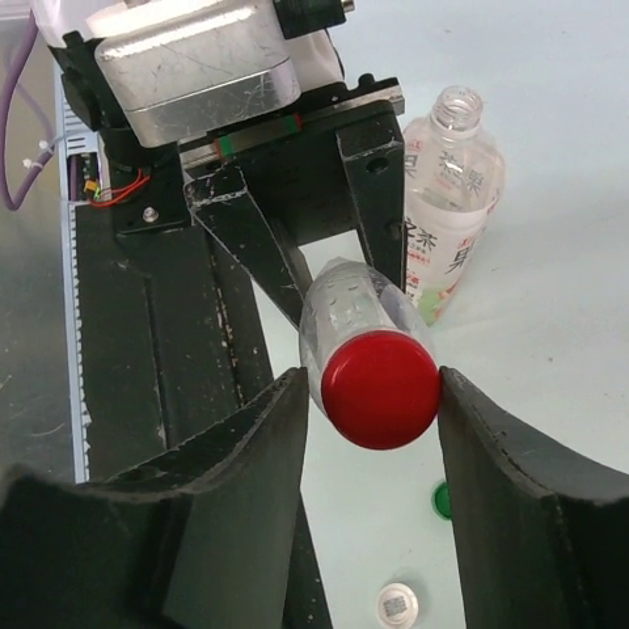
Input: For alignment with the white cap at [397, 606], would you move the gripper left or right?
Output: right
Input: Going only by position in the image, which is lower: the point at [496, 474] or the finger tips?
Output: the point at [496, 474]
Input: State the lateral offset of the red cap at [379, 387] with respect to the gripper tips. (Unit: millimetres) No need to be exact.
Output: right by 2
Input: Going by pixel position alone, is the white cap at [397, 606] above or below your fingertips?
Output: below
